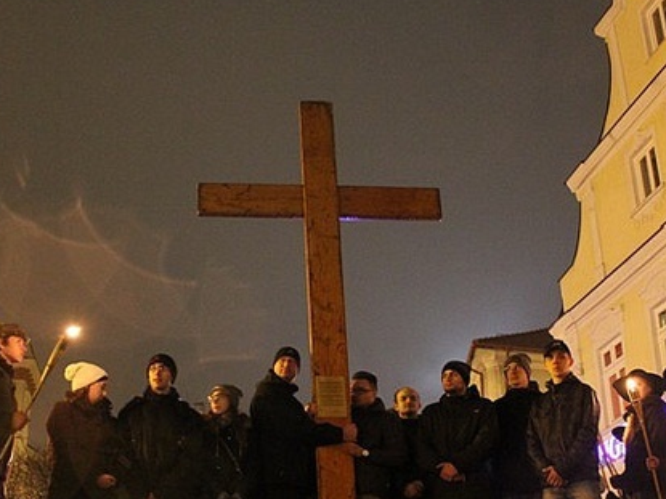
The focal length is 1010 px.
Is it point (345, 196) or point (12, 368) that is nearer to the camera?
point (12, 368)

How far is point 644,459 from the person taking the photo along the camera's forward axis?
7561mm

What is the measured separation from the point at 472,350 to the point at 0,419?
37242 millimetres

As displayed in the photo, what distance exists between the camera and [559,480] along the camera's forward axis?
7301 mm

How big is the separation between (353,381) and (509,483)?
59.8 inches

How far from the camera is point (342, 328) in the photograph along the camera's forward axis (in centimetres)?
706

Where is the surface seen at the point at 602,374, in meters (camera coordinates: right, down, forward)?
(5.65, 2.63, 21.07)

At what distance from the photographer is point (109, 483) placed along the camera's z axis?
6.89 metres

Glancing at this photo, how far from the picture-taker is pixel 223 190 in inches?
298

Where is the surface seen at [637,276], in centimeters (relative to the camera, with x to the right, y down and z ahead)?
(591, 54, 1960)

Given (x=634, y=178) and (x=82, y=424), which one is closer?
(x=82, y=424)

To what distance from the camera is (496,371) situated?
137 ft

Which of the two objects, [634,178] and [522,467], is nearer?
[522,467]

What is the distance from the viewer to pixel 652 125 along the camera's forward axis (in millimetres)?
19871

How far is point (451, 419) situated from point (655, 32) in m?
15.0

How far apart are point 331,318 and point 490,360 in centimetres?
3561

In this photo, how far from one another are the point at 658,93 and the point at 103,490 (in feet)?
51.2

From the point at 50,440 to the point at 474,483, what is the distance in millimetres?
3125

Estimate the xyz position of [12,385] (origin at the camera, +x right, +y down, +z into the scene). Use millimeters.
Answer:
(-2026, 861, 6299)

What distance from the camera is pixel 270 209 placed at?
7513 millimetres

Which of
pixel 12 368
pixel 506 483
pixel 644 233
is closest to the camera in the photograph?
pixel 12 368

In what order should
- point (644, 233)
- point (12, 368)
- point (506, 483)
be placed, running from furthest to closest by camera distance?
point (644, 233) > point (506, 483) > point (12, 368)

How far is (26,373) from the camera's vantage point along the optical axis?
1926 inches
